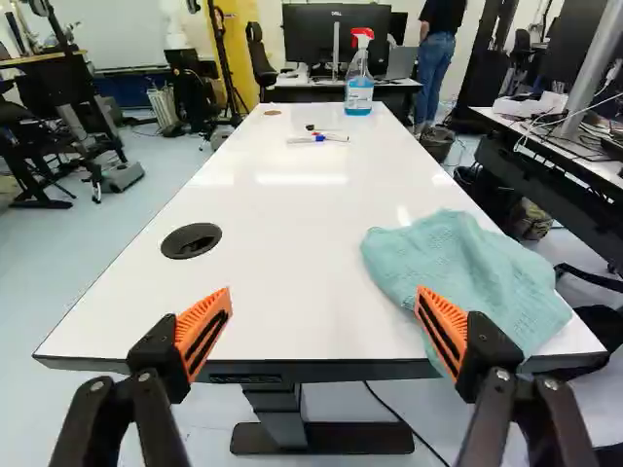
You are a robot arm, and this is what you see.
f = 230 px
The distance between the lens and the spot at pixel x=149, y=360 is 10.5 centimeters.
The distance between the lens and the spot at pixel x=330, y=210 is 43.0 centimeters.
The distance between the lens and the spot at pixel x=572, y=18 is 63.3 centimeters.
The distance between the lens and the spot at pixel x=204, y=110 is 256.1 centimeters.
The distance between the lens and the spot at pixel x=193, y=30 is 275.8 centimeters.
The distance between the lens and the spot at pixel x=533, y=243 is 154.0 centimeters.
